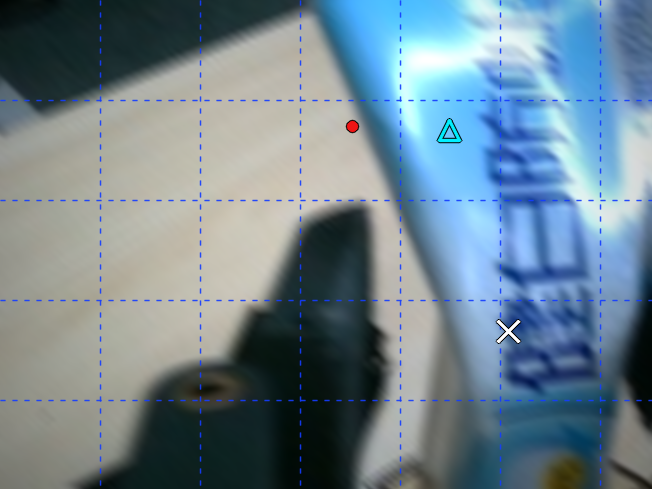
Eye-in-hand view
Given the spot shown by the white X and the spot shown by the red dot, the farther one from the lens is the spot shown by the red dot.
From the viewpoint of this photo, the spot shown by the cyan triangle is 3in away.
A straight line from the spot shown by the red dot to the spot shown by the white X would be 11in long.
